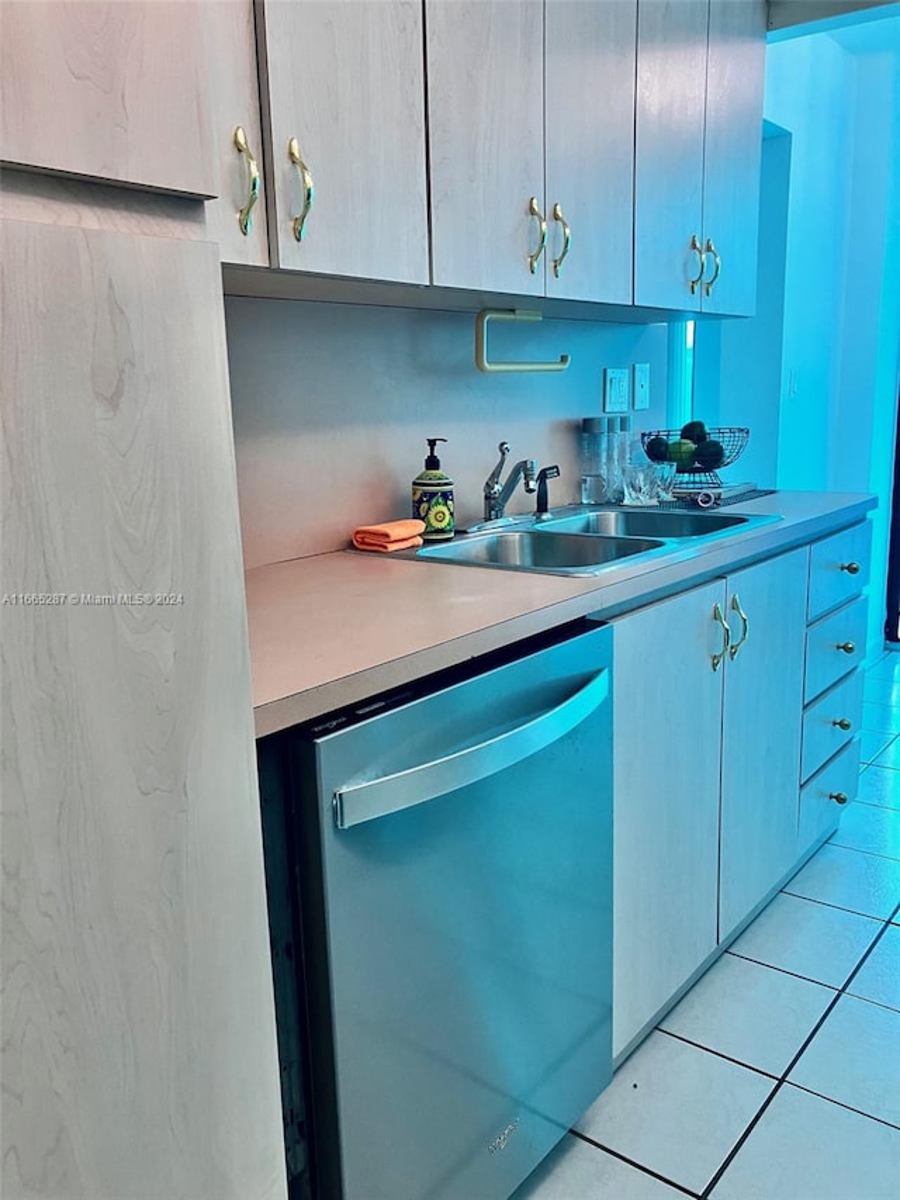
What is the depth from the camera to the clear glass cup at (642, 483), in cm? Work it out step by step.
Edges: (640, 465), (640, 506)
Actual size across the line of sight ≈ 10.7 cm
Size in the image = 506 − 465 = 41 px
Focal length ≈ 920 px
Depth = focal length × actual size / size in the image = 920 × 10.7 / 41 = 240.1 cm
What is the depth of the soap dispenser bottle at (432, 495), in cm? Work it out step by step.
Edges: (431, 438), (434, 540)
Actual size across the line of sight ≈ 20.3 cm
Size in the image = √((434 − 431)² + (540 − 438)²) = 102 px
Depth = focal length × actual size / size in the image = 920 × 20.3 / 102 = 183.1 cm
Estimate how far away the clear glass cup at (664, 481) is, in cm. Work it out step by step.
Edges: (664, 464), (666, 502)
Actual size across the line of sight ≈ 10.3 cm
Size in the image = √((666 − 664)² + (502 − 464)²) = 38 px
Depth = focal length × actual size / size in the image = 920 × 10.3 / 38 = 249.4 cm
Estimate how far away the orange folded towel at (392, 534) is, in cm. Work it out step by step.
Edges: (351, 543), (425, 530)
Actual size across the line of sight ≈ 14.0 cm
Size in the image = √((425 − 351)² + (543 − 530)²) = 75 px
Depth = focal length × actual size / size in the image = 920 × 14.0 / 75 = 171.7 cm
